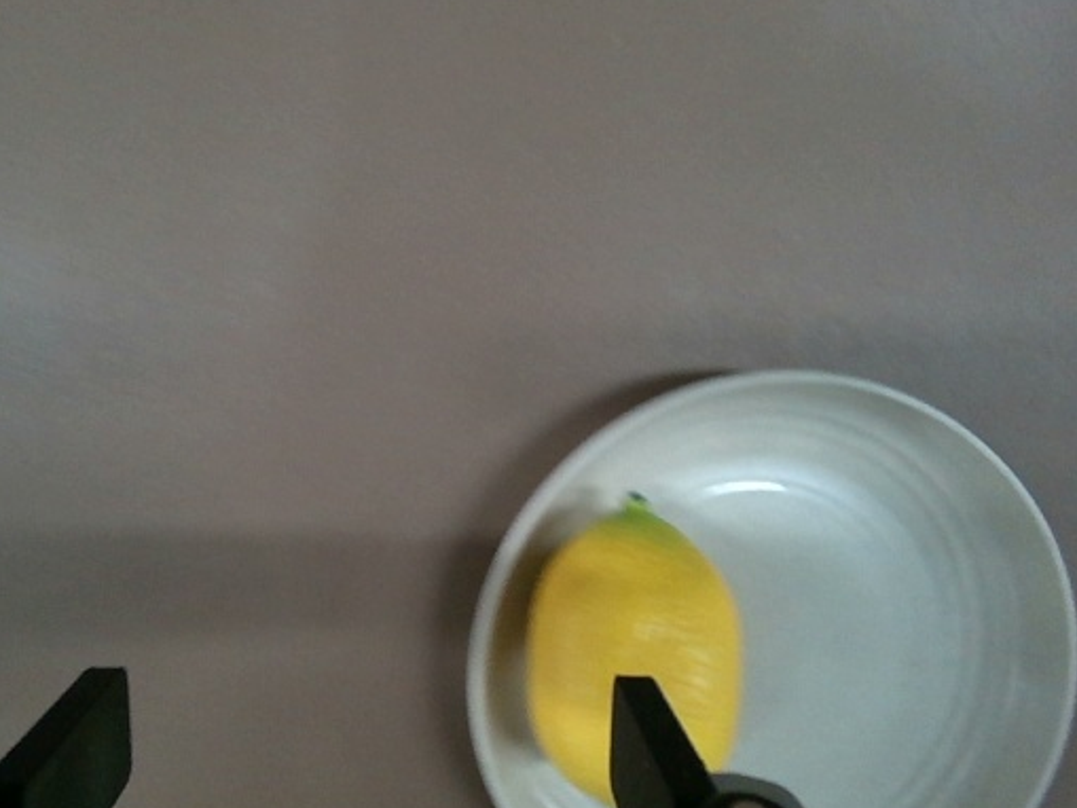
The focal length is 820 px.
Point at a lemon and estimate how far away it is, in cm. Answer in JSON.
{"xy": [631, 597], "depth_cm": 22.6}
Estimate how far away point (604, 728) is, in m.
0.224
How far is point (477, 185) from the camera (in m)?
0.269
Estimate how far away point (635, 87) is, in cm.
26.8
